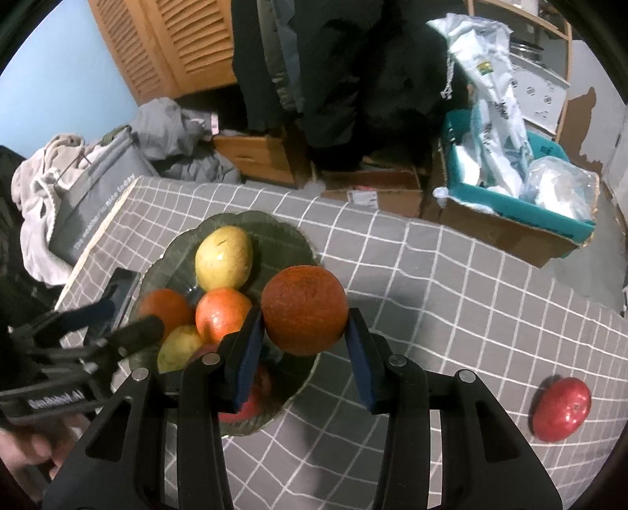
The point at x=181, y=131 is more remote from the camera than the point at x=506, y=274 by 43.1 cm.
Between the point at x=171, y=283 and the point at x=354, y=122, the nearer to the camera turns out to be the point at x=171, y=283.
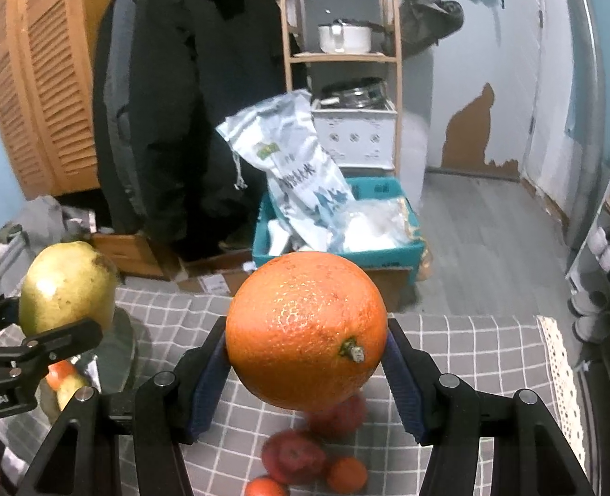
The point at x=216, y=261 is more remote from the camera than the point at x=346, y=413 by 63.3 cm.
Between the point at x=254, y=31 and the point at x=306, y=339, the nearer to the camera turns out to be the point at x=306, y=339.
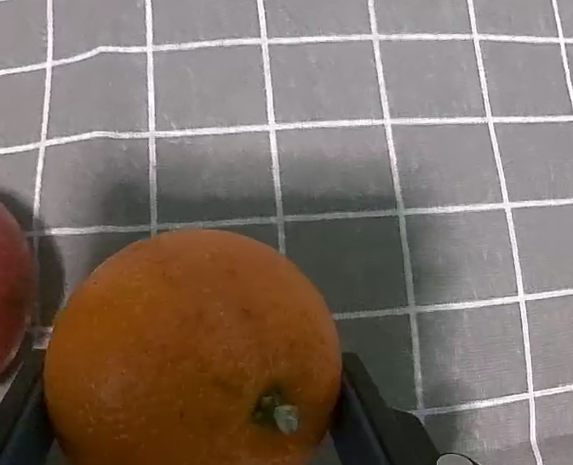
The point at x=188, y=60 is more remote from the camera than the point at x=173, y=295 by 8.5 cm.
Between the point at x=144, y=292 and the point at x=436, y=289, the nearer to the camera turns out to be the point at x=144, y=292.
